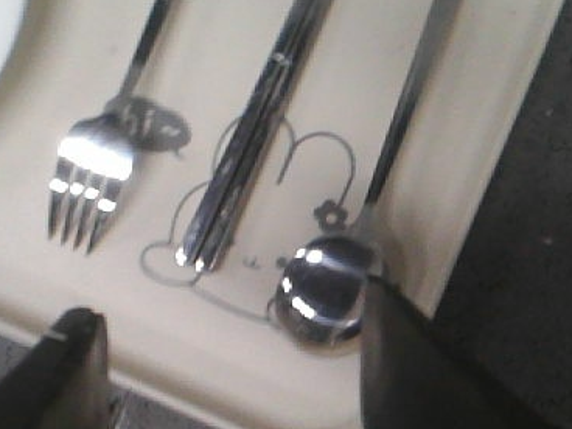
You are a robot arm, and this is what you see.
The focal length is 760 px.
quick one: does the fork near column 97, row 151 move right or left to get to the spoon near column 317, row 303?
right
Moving the fork near column 97, row 151 toward the spoon near column 317, row 303: up or down, as seen in the picture?
down
